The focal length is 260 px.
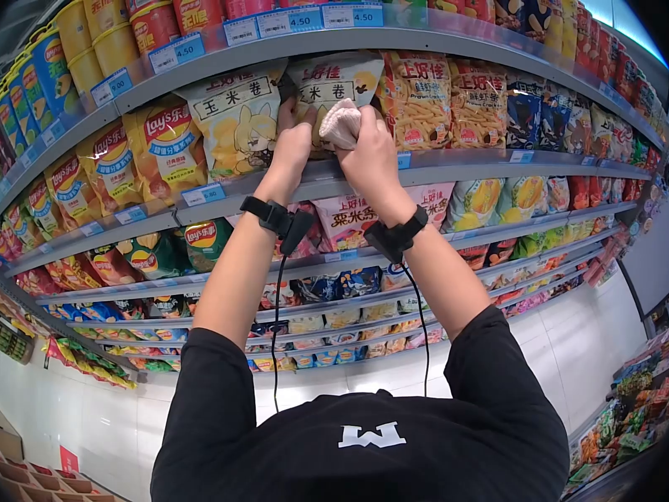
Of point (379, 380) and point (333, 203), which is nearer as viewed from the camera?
point (333, 203)

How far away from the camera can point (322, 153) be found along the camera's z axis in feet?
1.329

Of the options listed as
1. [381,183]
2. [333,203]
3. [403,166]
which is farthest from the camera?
[333,203]

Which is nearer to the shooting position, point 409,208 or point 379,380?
point 409,208

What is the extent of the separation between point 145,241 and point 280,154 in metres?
0.413

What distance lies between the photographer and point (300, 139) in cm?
31.0

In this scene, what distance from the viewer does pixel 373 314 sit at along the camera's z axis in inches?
37.72

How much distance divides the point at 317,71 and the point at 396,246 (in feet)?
0.939

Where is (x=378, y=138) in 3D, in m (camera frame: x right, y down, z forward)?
(0.059, -0.147, 0.311)

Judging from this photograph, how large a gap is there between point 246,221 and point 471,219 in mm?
527

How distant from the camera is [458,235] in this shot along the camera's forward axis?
2.079ft

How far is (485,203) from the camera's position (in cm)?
53.8

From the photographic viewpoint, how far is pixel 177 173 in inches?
14.23

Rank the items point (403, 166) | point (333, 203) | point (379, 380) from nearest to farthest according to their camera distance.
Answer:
point (403, 166), point (333, 203), point (379, 380)

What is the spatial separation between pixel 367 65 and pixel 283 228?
0.866ft

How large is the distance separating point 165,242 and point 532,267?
4.609 ft

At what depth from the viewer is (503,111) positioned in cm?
36.1

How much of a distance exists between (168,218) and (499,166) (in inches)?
27.60

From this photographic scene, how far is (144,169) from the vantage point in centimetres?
33.7

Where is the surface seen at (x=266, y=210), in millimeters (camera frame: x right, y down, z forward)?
(-86, -52, 319)

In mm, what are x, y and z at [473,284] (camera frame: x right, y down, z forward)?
(198, 48, 325)

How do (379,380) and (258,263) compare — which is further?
(379,380)

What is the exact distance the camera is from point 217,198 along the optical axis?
16.42 inches
